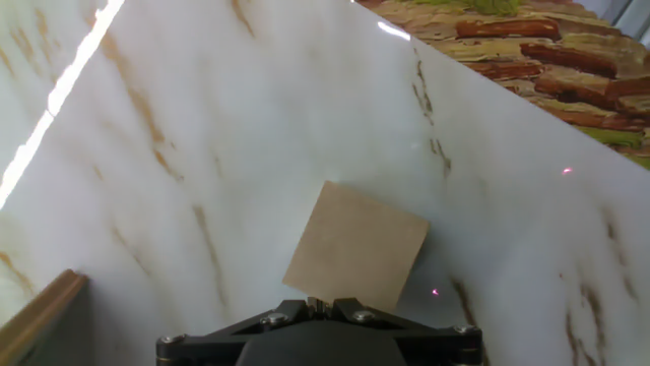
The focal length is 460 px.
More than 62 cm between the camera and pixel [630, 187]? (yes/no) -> No.
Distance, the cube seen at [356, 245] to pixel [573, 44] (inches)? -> 6.8
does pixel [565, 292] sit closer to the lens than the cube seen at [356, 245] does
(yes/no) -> No.
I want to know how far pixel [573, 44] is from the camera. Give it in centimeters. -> 27.0
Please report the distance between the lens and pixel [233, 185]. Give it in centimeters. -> 30.7
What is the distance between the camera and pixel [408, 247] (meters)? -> 0.236
